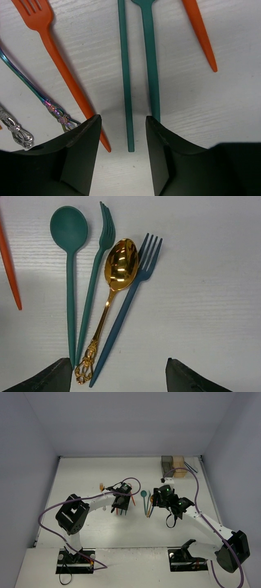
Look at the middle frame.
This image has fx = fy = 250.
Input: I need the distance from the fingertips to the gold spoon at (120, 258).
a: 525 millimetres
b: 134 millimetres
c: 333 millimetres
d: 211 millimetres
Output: b
